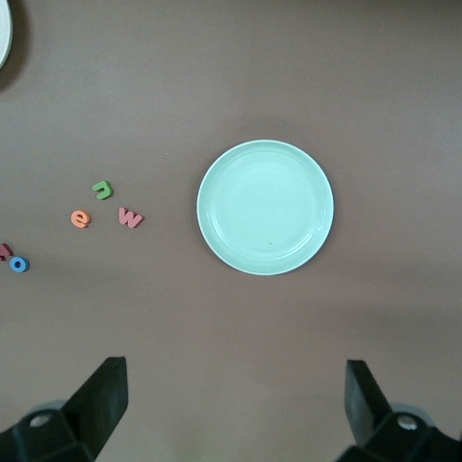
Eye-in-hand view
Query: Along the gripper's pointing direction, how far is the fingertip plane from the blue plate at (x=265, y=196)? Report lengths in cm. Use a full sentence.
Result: The blue plate lies ahead of the gripper tips, along the gripper axis, by 40.7 centimetres.
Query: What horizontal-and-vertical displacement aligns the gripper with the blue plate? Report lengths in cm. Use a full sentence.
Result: In the plane perpendicular to the gripper's axis, the tool must move to align with the blue plate by 1.6 centimetres right and 6.7 centimetres up.
